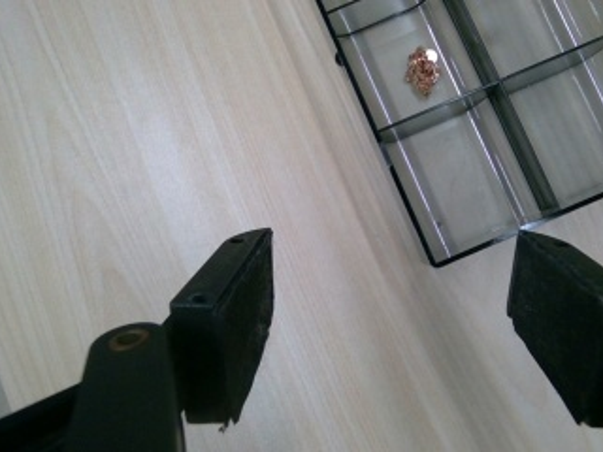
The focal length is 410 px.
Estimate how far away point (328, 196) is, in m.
0.20
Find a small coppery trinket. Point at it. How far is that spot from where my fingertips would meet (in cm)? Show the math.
Where the fingertips would meet: at (384, 249), depth ~ 11.2 cm
Small coppery trinket: at (421, 68), depth ~ 20.3 cm
Ahead = object depth - fingertip depth = 20.3 - 11.2 = 9.1 cm
Right of the fingertips ~ 2.6 cm
Down from the fingertips ~ -8.5 cm
Straight-line distance = sqrt(ahead**2 + right**2 + down**2) = sqrt(9.1**2 + 2.6**2 + (-8.5)**2) = 12.7 cm
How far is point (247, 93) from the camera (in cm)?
20.7
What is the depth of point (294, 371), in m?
0.20
